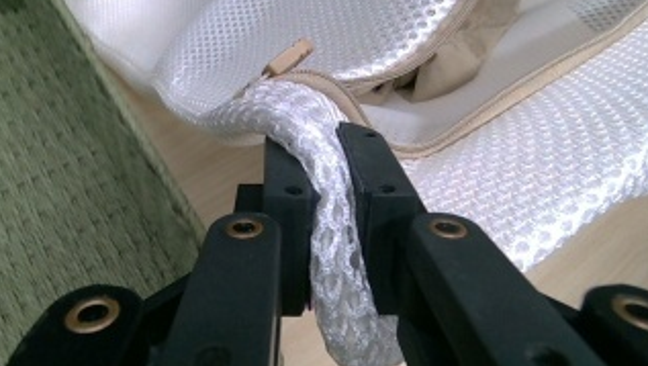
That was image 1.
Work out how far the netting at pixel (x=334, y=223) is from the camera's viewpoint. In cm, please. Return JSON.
{"result_cm": 9.0}
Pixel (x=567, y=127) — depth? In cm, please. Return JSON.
{"result_cm": 15.8}
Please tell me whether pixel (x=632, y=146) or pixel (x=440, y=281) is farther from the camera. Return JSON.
{"result": "pixel (x=632, y=146)"}
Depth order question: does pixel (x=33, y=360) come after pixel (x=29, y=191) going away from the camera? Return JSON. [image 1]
{"result": false}
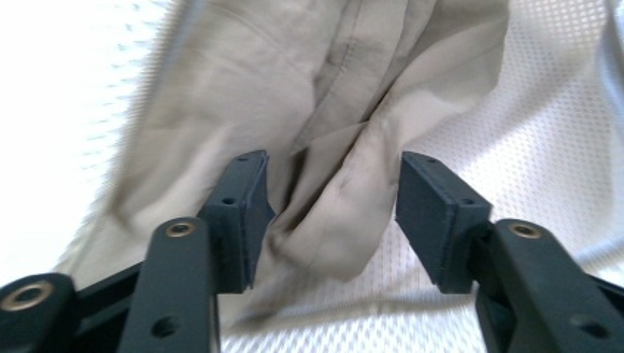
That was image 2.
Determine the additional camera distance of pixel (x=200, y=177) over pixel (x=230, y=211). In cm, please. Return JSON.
{"result_cm": 2.1}
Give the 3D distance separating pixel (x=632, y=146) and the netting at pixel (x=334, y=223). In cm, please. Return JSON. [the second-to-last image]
{"result_cm": 10.8}
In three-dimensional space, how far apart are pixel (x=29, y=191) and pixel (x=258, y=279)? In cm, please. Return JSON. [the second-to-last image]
{"result_cm": 29.6}
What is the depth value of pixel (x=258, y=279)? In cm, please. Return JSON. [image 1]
{"result_cm": 6.3}
